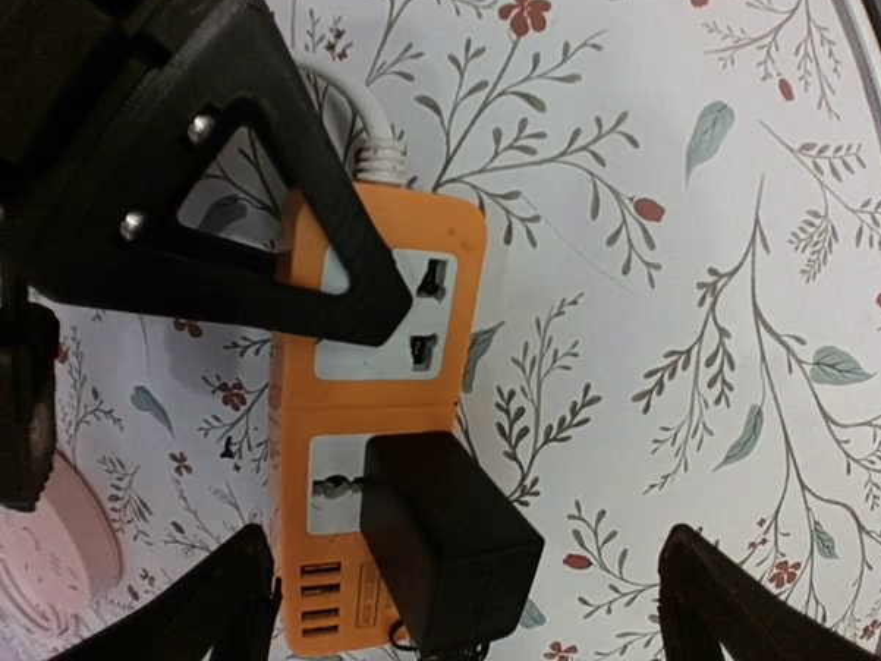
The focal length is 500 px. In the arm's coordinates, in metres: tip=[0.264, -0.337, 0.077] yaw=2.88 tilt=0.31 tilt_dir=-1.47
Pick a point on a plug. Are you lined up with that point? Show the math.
Plug: pixel (440, 537)
Where the gripper would land: (466, 560)
Error right in the picture: about -0.006 m
Error up in the picture: about 0.006 m
Picture right, in the arm's axes = (cos(yaw), sin(yaw)) = (cos(2.88), sin(2.88)) = (-0.966, 0.259)
Picture up, in the arm's axes = (-sin(yaw), cos(yaw)) = (-0.259, -0.966)
Move = error right * picture right + error up * picture up = -0.006 * (-0.966, 0.259) + 0.006 * (-0.259, -0.966) = (0.004, -0.007) m
Target = tip + move = (0.264, -0.337) + (0.004, -0.007) = (0.268, -0.344) m
Distance to move = sqrt(0.004^2 + (-0.007)^2) = 0.008 m
Lined up (within 0.02 m)? 0.008 < 0.02, so yes
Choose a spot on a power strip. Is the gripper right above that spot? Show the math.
Power strip: pixel (466, 244)
Where the gripper would land: (466, 560)
Error right in the picture: about -0.005 m
Error up in the picture: about 0.063 m
Picture right, in the arm's axes = (cos(yaw), sin(yaw)) = (cos(2.88), sin(2.88)) = (-0.966, 0.259)
Picture up, in the arm's axes = (-sin(yaw), cos(yaw)) = (-0.259, -0.966)
Move = error right * picture right + error up * picture up = -0.005 * (-0.966, 0.259) + 0.063 * (-0.259, -0.966) = (-0.011, -0.062) m
Target = tip + move = (0.264, -0.337) + (-0.011, -0.062) = (0.253, -0.399) m
Distance to move = sqrt((-0.011)^2 + (-0.062)^2) = 0.063 m
Lined up (within 0.02 m)? 0.063 >= 0.02, so no
